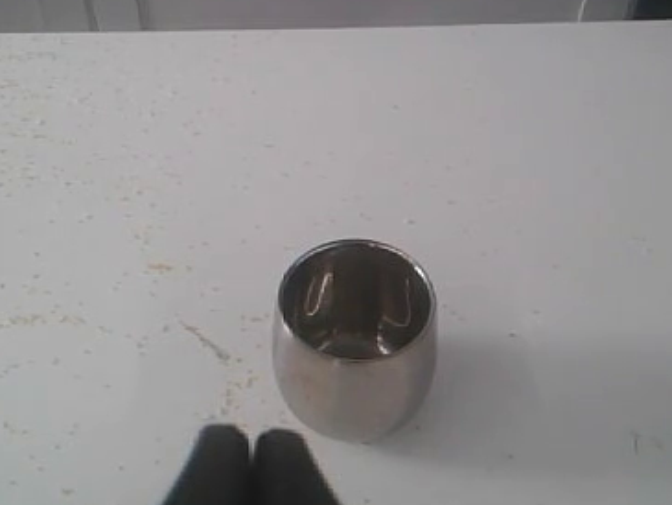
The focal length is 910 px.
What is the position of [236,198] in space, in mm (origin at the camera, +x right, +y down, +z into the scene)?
(-61, -33, 553)

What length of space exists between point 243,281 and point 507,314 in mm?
144

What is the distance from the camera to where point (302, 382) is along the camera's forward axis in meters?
0.416

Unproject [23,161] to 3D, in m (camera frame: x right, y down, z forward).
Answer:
(-0.204, -0.060, 0.578)

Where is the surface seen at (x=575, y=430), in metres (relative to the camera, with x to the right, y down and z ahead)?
(0.113, 0.085, 0.447)

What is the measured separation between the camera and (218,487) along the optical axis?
0.318ft

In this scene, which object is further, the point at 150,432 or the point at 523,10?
the point at 523,10

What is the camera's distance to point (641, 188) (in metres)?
0.556

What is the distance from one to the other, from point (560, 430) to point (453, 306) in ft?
0.283

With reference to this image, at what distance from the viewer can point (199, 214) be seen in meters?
0.544

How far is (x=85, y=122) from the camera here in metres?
0.602

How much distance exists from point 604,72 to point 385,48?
0.147 meters

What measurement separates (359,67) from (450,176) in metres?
0.123

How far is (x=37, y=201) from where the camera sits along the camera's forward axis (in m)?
0.553

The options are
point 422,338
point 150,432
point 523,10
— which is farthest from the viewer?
point 523,10

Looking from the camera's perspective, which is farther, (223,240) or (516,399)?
(223,240)

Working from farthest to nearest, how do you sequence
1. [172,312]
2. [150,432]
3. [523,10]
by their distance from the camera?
[523,10] → [172,312] → [150,432]

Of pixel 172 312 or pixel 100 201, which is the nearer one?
pixel 172 312

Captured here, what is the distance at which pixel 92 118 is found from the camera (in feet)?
1.985

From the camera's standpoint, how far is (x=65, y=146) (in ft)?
1.925

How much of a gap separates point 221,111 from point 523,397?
0.921 ft

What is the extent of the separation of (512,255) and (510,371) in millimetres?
79

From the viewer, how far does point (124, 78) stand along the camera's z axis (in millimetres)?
635
